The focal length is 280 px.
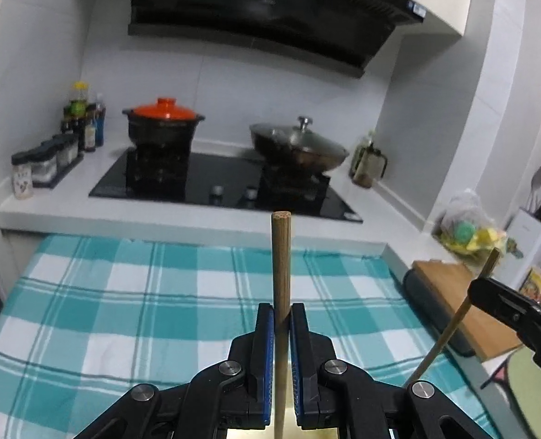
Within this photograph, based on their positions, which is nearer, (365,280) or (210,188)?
(365,280)

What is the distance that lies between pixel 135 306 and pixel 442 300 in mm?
608

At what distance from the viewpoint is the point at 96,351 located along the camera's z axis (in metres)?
0.325

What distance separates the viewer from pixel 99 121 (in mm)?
853

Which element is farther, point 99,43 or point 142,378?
point 99,43

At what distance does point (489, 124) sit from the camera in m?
0.707

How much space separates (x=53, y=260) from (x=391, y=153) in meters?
1.176

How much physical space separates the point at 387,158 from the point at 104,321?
111.6cm

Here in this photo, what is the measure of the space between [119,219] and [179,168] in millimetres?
291

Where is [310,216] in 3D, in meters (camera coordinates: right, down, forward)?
(0.106, -0.008, 0.757)

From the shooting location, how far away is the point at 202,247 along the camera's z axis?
61.1 centimetres

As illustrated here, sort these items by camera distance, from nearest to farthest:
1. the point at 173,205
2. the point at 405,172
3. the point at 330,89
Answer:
1. the point at 173,205
2. the point at 405,172
3. the point at 330,89

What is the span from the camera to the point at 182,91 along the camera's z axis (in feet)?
3.128

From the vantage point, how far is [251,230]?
0.625 meters

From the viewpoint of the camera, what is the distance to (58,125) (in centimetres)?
72.3

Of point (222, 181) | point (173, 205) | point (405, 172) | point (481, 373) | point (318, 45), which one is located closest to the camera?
point (481, 373)

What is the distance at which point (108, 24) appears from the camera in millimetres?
736

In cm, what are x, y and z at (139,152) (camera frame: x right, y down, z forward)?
(-37.5, -19.6, 73.5)

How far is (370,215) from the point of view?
0.881 metres

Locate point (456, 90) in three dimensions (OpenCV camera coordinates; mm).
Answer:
(612, -446, 722)

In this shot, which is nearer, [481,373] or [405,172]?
[481,373]

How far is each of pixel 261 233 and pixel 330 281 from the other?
0.189 metres

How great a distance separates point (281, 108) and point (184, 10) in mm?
542
